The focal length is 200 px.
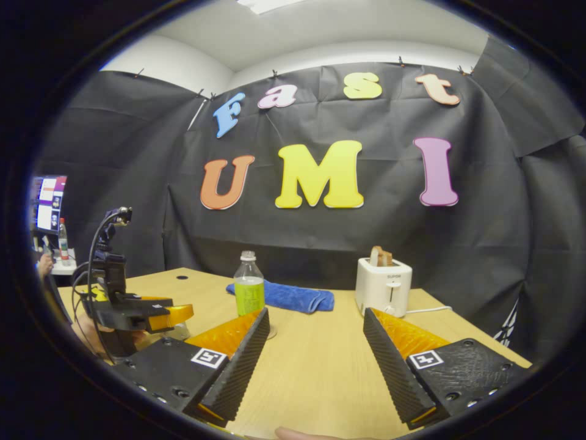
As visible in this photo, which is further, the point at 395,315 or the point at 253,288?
the point at 395,315

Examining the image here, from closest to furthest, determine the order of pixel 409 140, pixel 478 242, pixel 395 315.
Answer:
pixel 395 315
pixel 478 242
pixel 409 140

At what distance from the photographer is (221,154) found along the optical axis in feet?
3.66

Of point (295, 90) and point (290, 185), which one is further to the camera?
point (295, 90)

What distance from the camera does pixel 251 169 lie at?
38.25 inches

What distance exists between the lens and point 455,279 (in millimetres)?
509

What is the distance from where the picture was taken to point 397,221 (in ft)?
2.08

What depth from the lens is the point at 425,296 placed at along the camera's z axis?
1.737 ft

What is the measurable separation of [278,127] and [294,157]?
0.27m

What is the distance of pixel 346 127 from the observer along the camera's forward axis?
79.0cm

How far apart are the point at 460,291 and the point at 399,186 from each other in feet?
1.73

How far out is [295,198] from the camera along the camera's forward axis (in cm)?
83.1

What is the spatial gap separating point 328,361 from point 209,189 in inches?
43.58

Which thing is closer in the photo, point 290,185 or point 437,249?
point 437,249

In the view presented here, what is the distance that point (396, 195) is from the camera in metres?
0.64

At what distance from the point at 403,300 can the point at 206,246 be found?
0.99 meters

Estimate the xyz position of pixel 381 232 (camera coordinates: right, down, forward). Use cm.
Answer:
(31.8, 5.1, 66.1)

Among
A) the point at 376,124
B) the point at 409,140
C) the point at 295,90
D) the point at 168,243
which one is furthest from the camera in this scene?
the point at 168,243

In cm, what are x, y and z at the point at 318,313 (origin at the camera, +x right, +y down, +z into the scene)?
(6.8, 31.0, 51.6)

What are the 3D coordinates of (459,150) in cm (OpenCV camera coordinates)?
(63.7, -32.4, 51.8)

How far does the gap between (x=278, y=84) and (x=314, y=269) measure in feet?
4.44

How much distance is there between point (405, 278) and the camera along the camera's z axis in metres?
0.41

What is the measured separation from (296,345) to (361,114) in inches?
40.15
